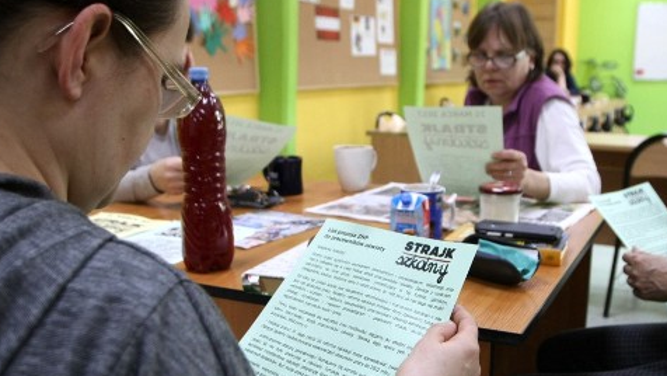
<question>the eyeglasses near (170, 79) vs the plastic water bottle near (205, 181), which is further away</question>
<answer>In terms of distance to the camera, between the eyeglasses near (170, 79) and the plastic water bottle near (205, 181) the larger belongs to the plastic water bottle.</answer>
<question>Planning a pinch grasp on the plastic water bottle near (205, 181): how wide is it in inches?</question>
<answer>The plastic water bottle near (205, 181) is roughly 2.1 inches across.</answer>
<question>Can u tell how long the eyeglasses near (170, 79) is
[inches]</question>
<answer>The object referred to as the eyeglasses near (170, 79) is roughly 5.2 inches long.</answer>
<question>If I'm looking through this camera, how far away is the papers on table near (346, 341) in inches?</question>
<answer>From the viewpoint of this photo, the papers on table near (346, 341) is 32.9 inches away.</answer>
